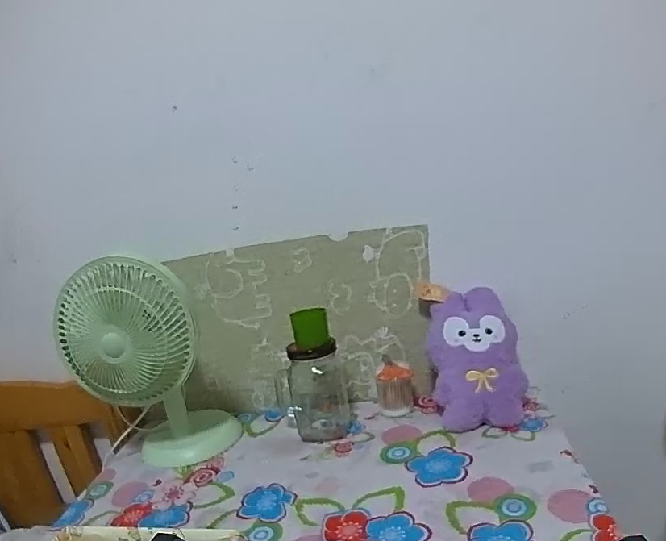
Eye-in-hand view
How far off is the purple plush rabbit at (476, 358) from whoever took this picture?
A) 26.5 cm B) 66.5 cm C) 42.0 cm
B
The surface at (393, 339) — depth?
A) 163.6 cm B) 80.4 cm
B
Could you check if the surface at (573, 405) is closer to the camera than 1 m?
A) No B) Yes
B
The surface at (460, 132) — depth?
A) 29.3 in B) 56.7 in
A
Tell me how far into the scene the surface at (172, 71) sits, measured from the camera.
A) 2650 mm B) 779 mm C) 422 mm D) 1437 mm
B
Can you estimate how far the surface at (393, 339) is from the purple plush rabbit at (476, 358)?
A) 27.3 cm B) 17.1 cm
B
